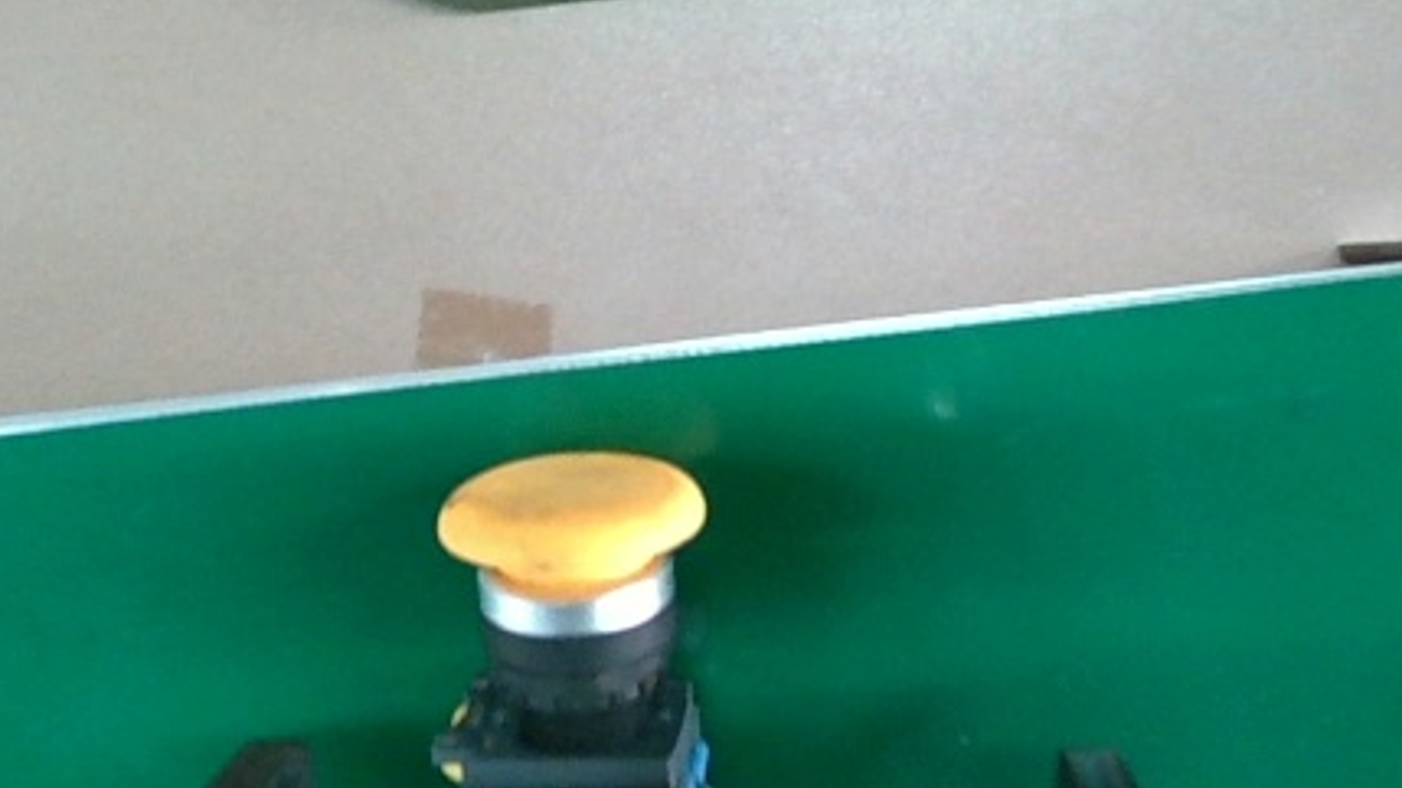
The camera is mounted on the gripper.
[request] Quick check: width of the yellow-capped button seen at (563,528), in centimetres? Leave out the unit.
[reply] 3.8
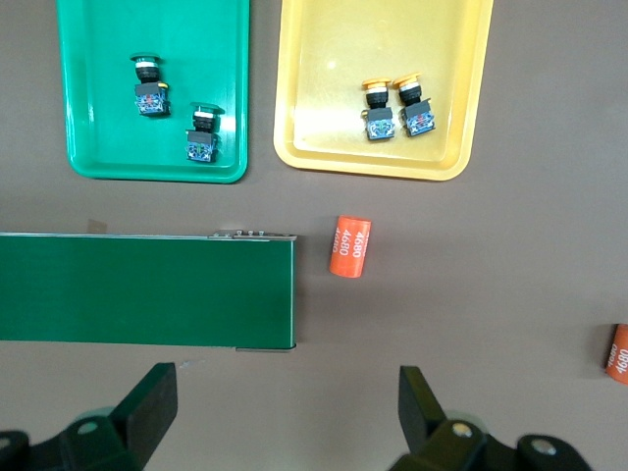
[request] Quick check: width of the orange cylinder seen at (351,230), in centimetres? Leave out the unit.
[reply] 4.4
